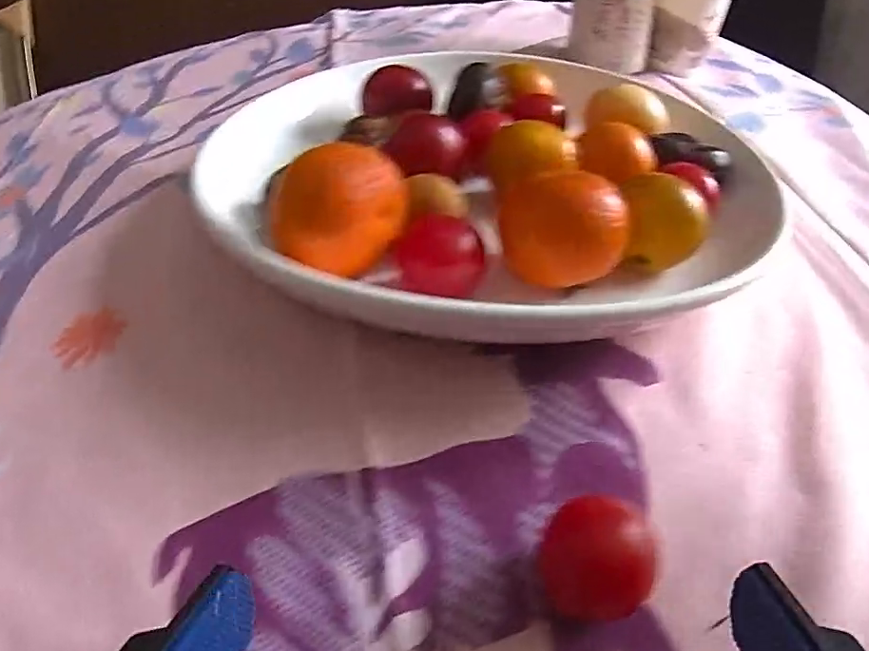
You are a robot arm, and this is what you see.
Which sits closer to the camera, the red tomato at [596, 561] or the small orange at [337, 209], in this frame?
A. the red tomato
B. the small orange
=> A
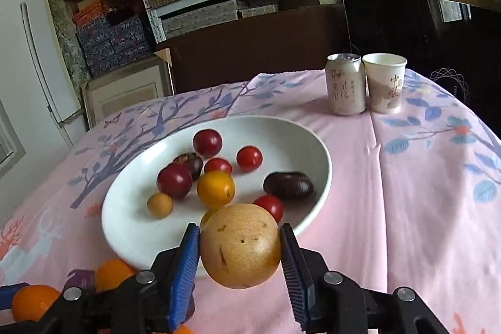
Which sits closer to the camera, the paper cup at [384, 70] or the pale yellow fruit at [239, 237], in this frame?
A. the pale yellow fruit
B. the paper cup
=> A
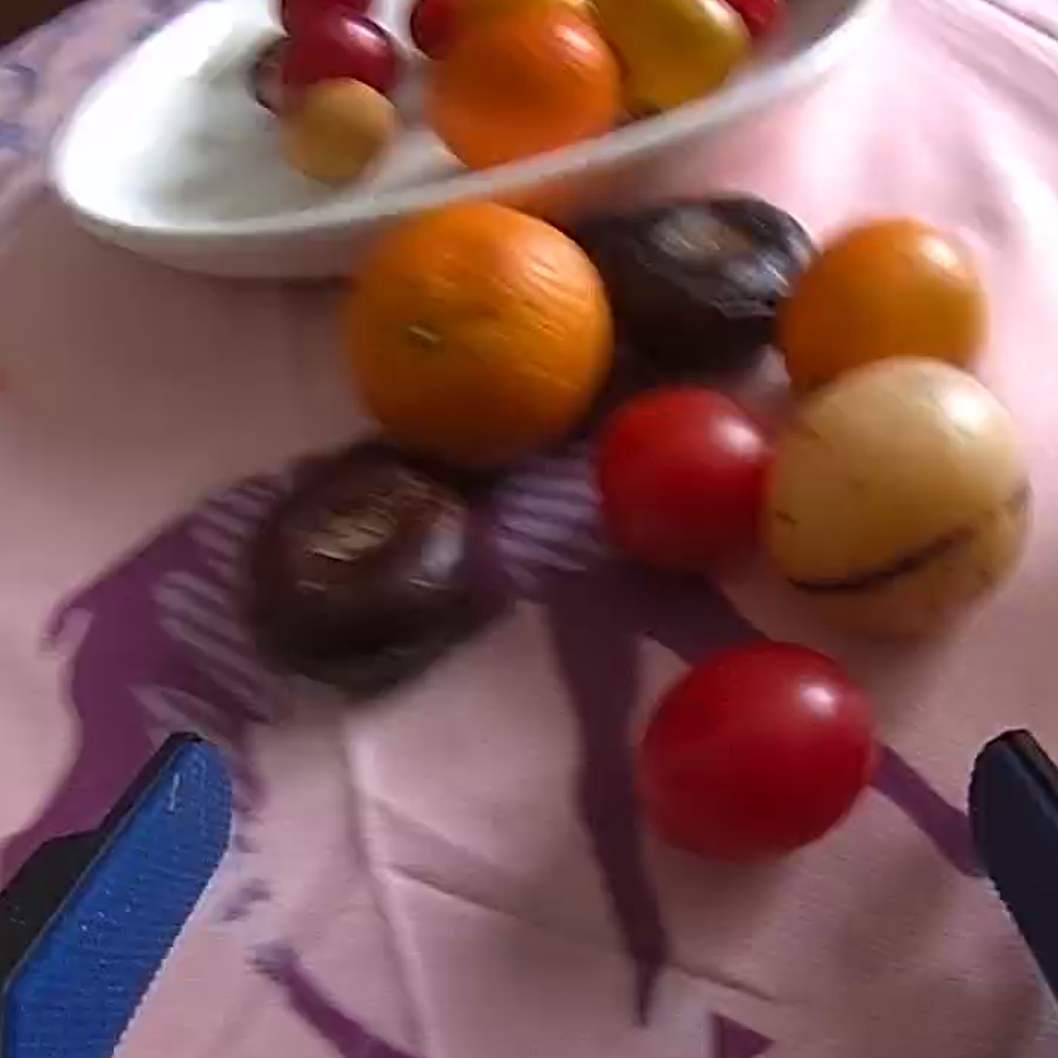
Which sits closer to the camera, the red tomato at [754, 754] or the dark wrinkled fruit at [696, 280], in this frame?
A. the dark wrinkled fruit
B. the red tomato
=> B
